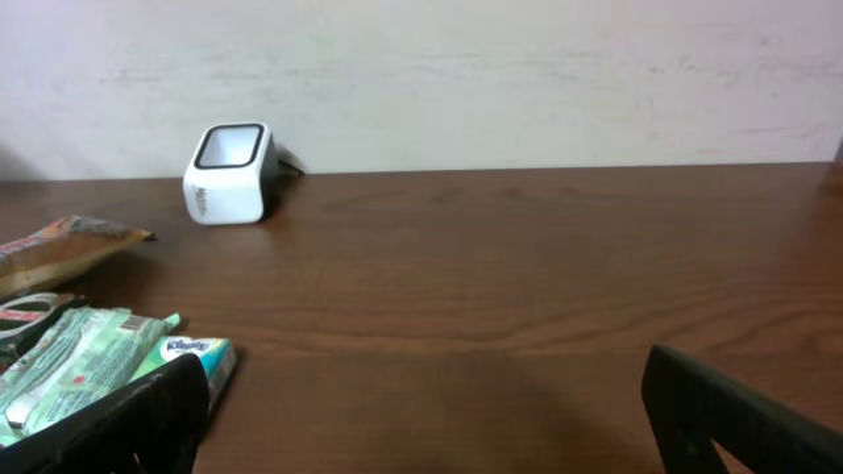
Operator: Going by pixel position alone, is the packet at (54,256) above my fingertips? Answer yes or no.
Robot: Yes
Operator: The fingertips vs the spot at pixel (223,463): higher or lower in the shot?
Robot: Higher
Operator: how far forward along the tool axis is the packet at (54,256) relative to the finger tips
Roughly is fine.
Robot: 26 centimeters
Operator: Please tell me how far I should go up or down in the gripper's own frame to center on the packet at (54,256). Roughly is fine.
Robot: Down by 10 centimeters
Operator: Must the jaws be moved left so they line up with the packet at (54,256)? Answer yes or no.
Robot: Yes
